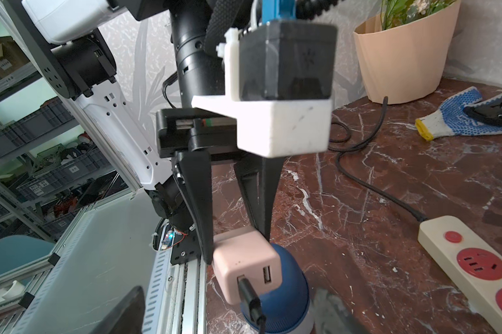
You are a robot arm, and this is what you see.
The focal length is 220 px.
distance gripper fingertips→the power strip located at (467, 254)? (in inches) 12.8 inches
how much distance between gripper fingers and the pale USB charging adapter located at (244, 254)
(in inches) 2.1 inches
